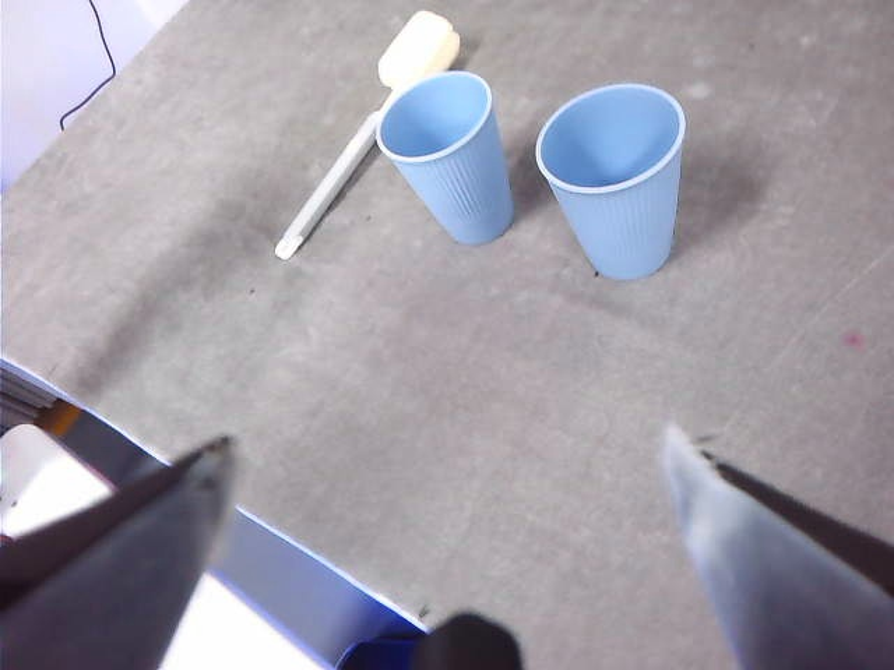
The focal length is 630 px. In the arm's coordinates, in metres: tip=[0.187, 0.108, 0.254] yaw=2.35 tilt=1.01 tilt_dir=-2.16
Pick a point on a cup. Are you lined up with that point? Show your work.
Cup: pixel (609, 147)
Spot straight below the gripper: (595, 646)
Error right in the picture ≈ 0.051 m
Error up in the picture ≈ 0.276 m
Picture right, in the arm's axes = (cos(yaw), sin(yaw)) = (cos(2.35), sin(2.35)) = (-0.703, 0.711)
Picture up, in the arm's axes = (-sin(yaw), cos(yaw)) = (-0.711, -0.703)
Move = error right · picture right + error up · picture up = 0.051 · (-0.703, 0.711) + 0.276 · (-0.711, -0.703) = (-0.232, -0.158) m
New position = tip + move = (0.187, 0.108) + (-0.232, -0.158) = (-0.045, -0.050) m
Length of the move = √((-0.232)² + (-0.158)²) = 0.281 m
Lined up (within 0.02 m)? 0.281 ≥ 0.02, so no
